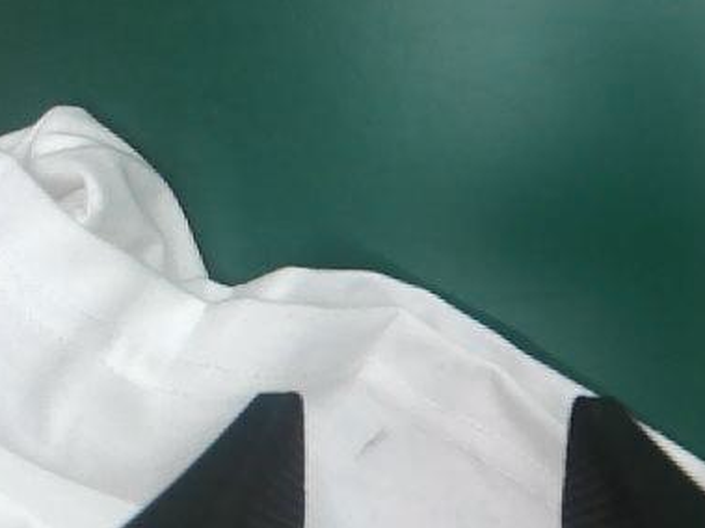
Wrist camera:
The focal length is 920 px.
Q1. How far away does the shirt at [17, 357] sit from the point where this was shot?
A) 36.2 centimetres
B) 22.6 centimetres
A1. B) 22.6 centimetres

Q2. How far off is the surface at [451, 359] from whoever took this picture?
A) 1.9 centimetres
B) 9.2 centimetres
C) 4.2 centimetres
D) 20.1 centimetres
A2. D) 20.1 centimetres

Q3. Distance of the surface at [237, 138] from the lens?
A) 13.4 centimetres
B) 8.7 centimetres
C) 31.5 centimetres
D) 20.5 centimetres
A3. D) 20.5 centimetres

